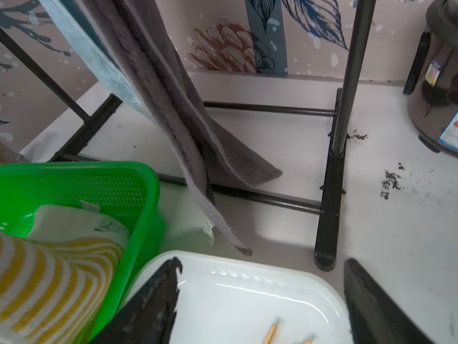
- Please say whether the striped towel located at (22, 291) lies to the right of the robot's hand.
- No
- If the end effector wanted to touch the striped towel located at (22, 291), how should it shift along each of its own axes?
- Left: 17.6 centimeters; down: 7.9 centimeters; forward: 3.9 centimeters
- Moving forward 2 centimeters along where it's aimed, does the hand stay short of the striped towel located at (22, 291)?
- Yes
